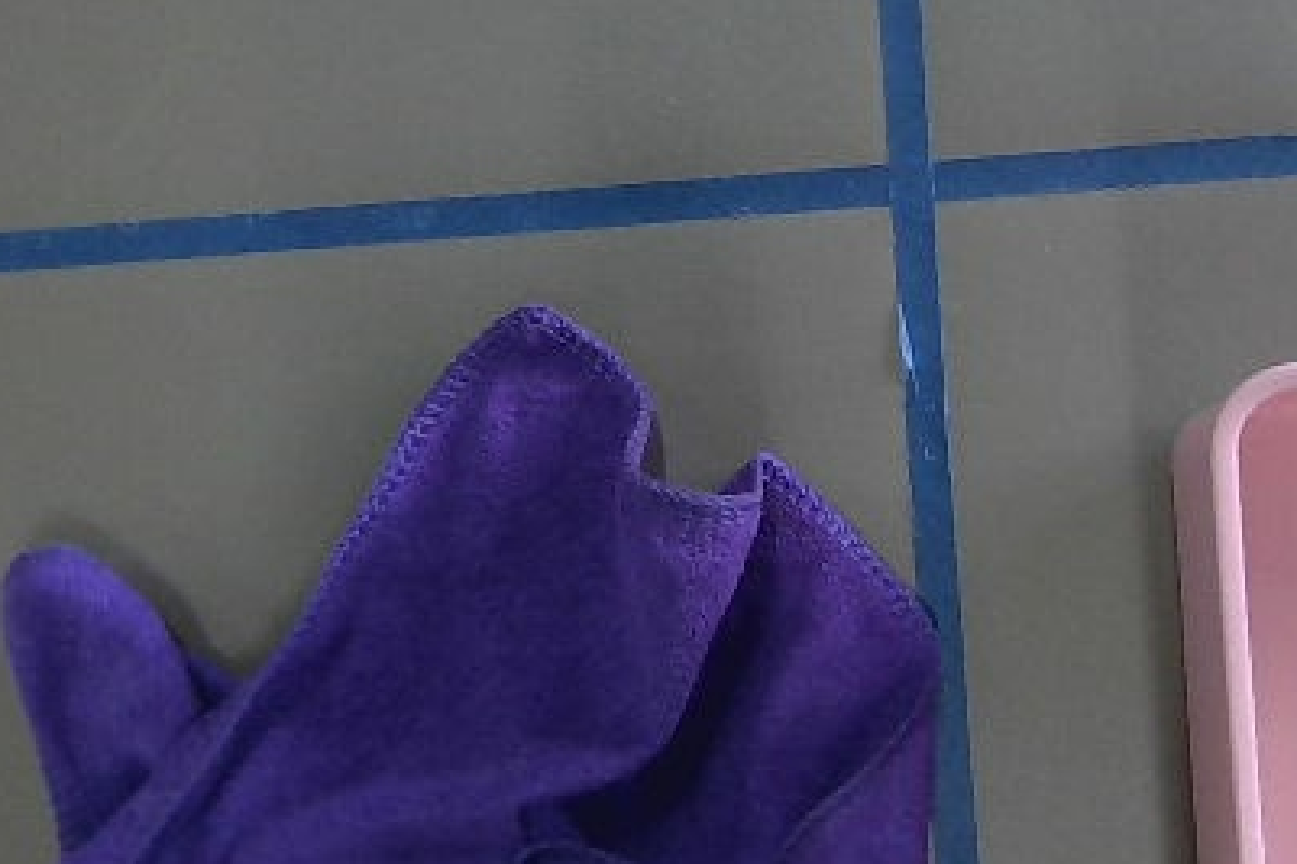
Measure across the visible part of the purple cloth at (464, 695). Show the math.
Actual span ~ 21.8 cm
Edges: (27, 699), (933, 692)
Apparent span = sqrt((933 - 27)**2 + (699 - 692)**2) = 906 px
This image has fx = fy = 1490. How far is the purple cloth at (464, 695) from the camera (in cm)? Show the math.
Depth = focal length * actual span / apparent span = 1490 * 21.8 / 906 = 35.9 cm
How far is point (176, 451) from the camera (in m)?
0.367
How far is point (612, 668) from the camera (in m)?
0.345
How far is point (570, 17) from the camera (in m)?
0.364
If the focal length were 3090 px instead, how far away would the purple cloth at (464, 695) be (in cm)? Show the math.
Depth = focal length * actual span / apparent span = 3090 * 21.8 / 906 = 74.4 cm
